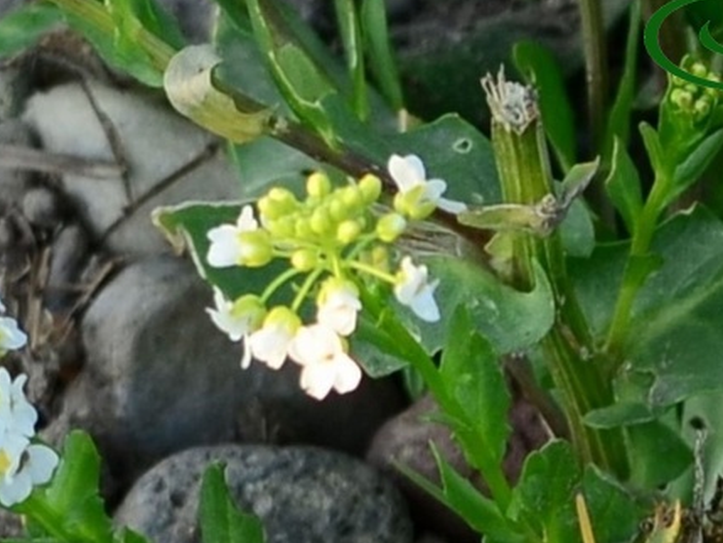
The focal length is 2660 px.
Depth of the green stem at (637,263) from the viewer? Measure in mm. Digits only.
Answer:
322
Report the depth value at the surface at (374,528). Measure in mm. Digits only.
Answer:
364
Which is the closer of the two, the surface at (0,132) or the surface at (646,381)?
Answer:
surface at (646,381)
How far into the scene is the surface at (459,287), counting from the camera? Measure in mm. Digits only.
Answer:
312
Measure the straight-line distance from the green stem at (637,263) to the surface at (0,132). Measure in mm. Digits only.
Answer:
119
